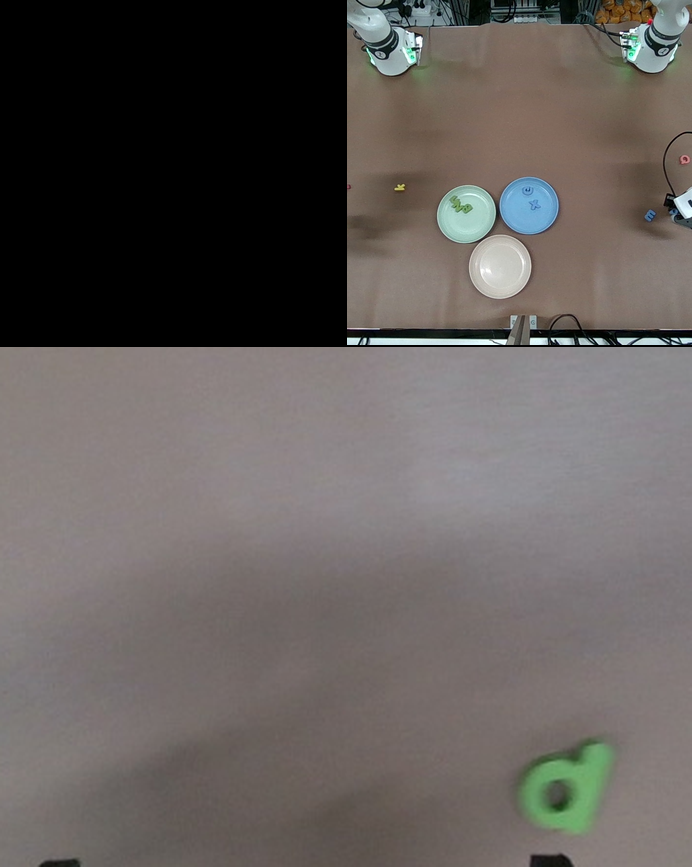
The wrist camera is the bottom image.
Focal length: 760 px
<question>Tell me the distance from the camera to the green letter seen at (567, 788).</question>
<answer>The range from the camera to the green letter seen at (567, 788) is 25.8 cm.</answer>
<question>Edge to edge, how wide is the green letter seen at (567, 788)?</question>
<answer>The green letter seen at (567, 788) has a width of 2.6 cm.</answer>
